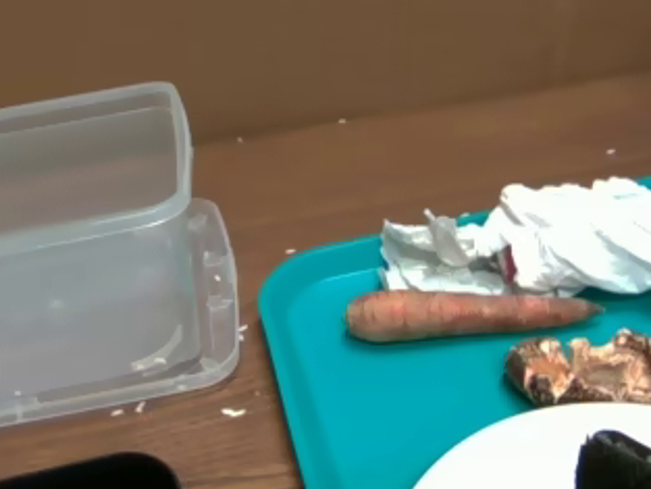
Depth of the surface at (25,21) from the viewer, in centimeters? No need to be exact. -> Roughly 52 cm.
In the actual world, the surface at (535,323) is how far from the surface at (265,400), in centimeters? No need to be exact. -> Estimated: 14 cm.
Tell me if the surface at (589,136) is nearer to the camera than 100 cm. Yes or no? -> yes
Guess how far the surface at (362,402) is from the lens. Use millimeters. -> 326 mm or so.
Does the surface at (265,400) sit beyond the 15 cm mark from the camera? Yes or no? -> yes
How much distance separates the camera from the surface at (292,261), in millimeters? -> The surface at (292,261) sits about 401 mm away.
